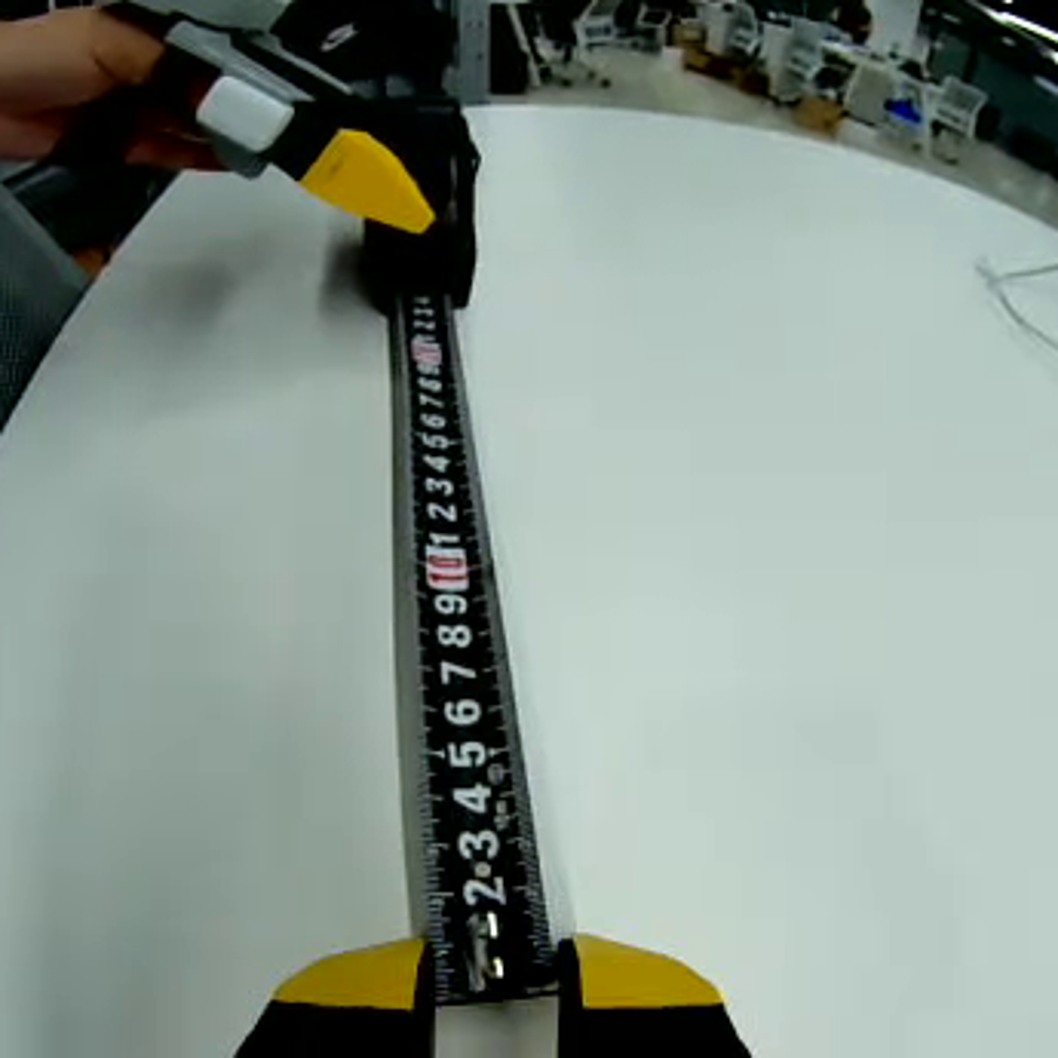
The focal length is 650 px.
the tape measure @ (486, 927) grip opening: 2.3 centimeters.
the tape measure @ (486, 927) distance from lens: 10.9 centimeters.
